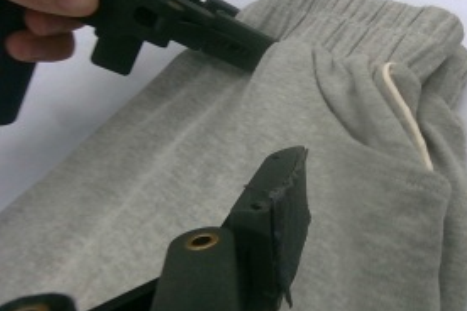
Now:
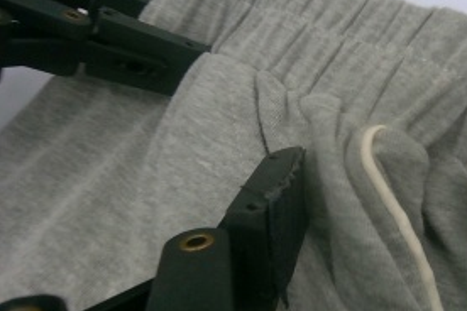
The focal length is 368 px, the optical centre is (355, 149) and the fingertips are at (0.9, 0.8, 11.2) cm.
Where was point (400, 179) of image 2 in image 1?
[405, 91]
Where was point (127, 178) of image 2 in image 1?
[228, 115]
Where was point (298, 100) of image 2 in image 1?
[341, 60]
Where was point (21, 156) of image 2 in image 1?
[153, 106]
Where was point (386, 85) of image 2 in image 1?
[396, 47]
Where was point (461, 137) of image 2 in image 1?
[442, 85]
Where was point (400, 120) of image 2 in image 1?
[404, 62]
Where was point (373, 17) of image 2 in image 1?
[387, 14]
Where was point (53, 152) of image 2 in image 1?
[176, 103]
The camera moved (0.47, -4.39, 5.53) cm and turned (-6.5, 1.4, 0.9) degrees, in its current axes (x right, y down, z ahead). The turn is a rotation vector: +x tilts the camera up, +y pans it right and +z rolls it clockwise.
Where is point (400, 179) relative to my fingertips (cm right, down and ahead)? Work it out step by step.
In image 1: (405, 91)
Lens distortion: small
Corrected for the turn = (405, 91) rotated by (6.5, -1.4, -0.9) degrees = (396, 47)
Shift in y = 47 - 179 = -132 px
Pixels from centre = 47 - 149 = -102 px
Depth = (focal length * move down - pixels from centre * move ahead) / shift = (368 * (-4.39) - (-102) * 5.53) / (-132) = (-1615.52 - (-564.06)) / (-132) = -1051.46 / (-132) = 8.0 cm
Right of the camera = (x - centre x) * depth / focal length = (400 - 355) * 8.0 / 368 = 1.0 cm
Down from the camera = (y - centre y) * depth / focal length = (179 - 149) * 8.0 / 368 = 0.7 cm
From the fingertips = (right, down, depth) - fingertips = (1.0, 0.7, 8.0) - (0.9, 0.8, 11.2) = (0.1, -0.1, -3.2) cm
Between the fingers? maybe
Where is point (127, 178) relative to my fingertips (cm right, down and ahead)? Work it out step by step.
In image 1: (228, 115)
Lens distortion: small
Corrected for the turn = (228, 115) rotated by (6.5, -1.4, -0.9) degrees = (215, 74)
Shift in y = 74 - 178 = -104 px
Pixels from centre = 74 - 149 = -75 px
Depth = (focal length * move down - pixels from centre * move ahead) / shift = (368 * (-4.39) - (-75) * 5.53) / (-104) = (-1615.52 - (-414.75)) / (-104) = -1200.77 / (-104) = 11.5 cm
Right of the camera = (x - centre x) * depth / focal length = (127 - 355) * 11.5 / 368 = -7.1 cm
Down from the camera = (y - centre y) * depth / focal length = (178 - 149) * 11.5 / 368 = 0.9 cm
From the fingertips = (right, down, depth) - fingertips = (-7.1, 0.9, 11.5) - (0.9, 0.8, 11.2) = (-8.0, 0.1, 0.3) cm
Between the fingers? no
